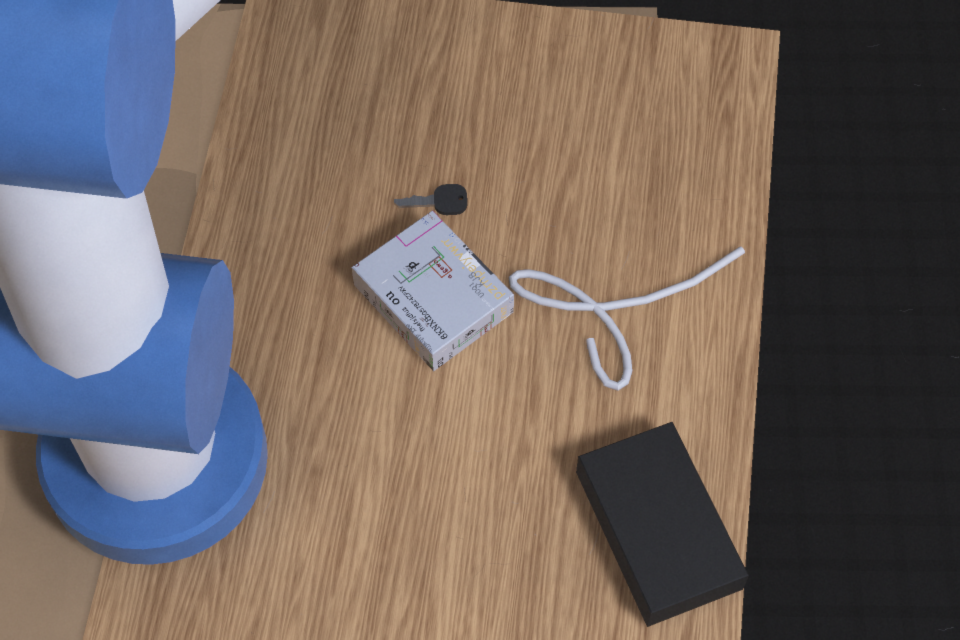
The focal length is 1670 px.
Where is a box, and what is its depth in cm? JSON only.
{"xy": [433, 290], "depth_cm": 110.8}
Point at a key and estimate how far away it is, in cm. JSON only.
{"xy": [439, 200], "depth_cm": 116.7}
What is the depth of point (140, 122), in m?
0.736
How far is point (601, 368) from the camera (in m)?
1.104
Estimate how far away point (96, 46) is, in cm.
67.7
